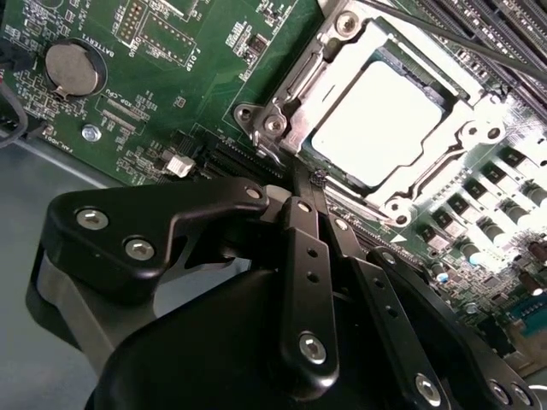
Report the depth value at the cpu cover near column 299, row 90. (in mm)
About 135 mm from the camera.
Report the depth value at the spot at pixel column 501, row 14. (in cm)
About 12.2 cm from the camera.
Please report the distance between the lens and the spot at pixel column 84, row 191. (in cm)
The spot at pixel column 84, row 191 sits about 7.8 cm away.
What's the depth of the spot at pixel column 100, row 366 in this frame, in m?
Looks like 0.063 m.
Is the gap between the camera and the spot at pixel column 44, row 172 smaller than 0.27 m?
Yes
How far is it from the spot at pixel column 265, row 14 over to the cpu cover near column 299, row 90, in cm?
My estimate is 3.0 cm.
